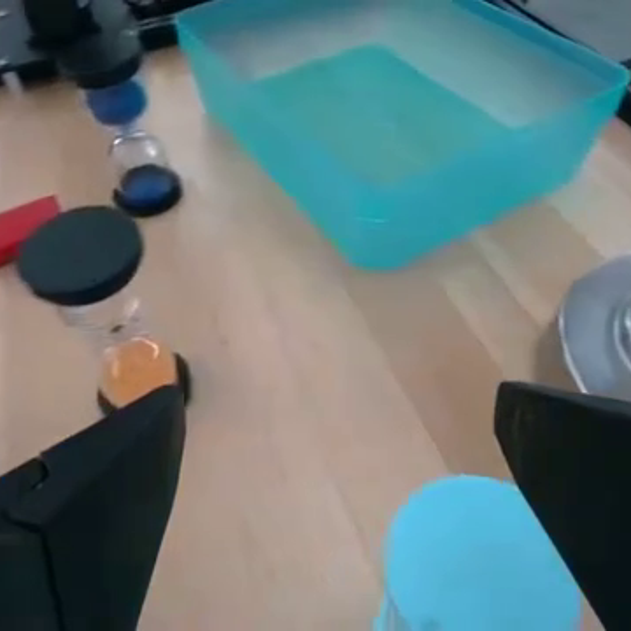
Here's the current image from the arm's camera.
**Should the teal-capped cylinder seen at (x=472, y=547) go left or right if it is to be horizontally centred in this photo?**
Left.

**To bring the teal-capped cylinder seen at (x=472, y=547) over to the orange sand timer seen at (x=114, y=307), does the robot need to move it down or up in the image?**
Up.

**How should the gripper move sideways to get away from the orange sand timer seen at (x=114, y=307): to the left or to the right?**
Right.

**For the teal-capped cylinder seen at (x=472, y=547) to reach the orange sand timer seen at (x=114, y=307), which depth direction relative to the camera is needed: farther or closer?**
Farther.

